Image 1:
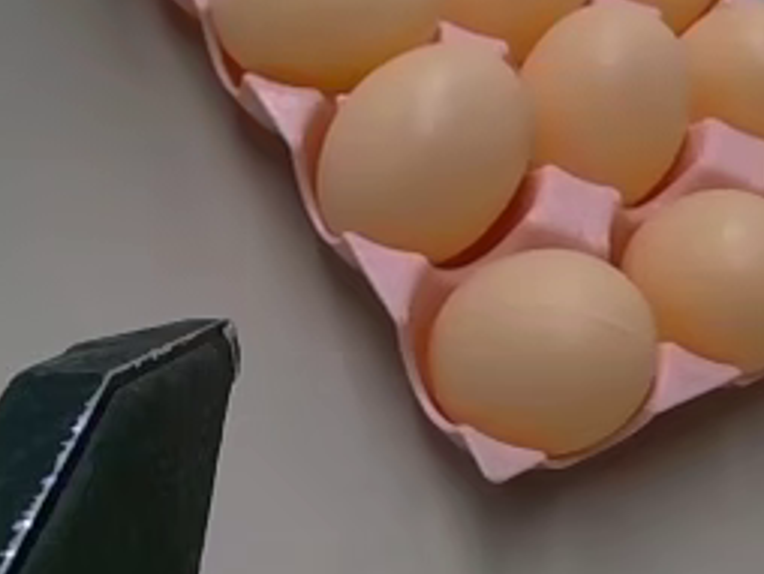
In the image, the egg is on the right.
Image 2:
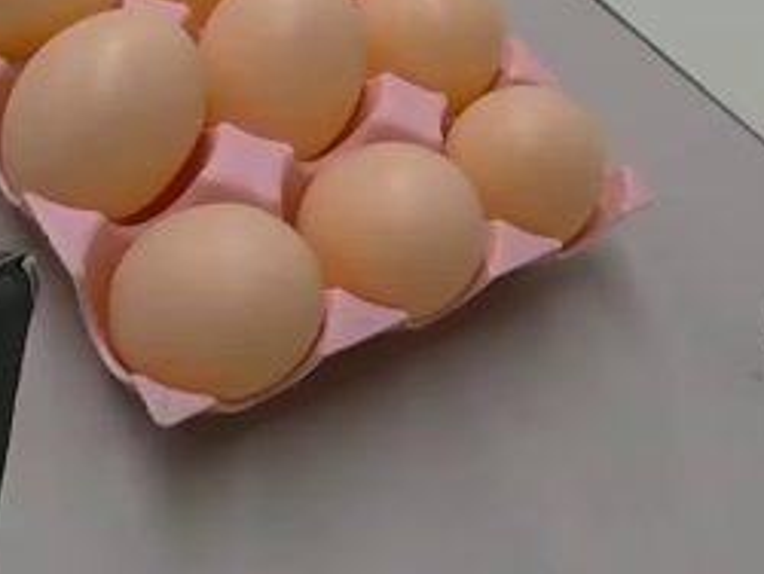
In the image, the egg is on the left.
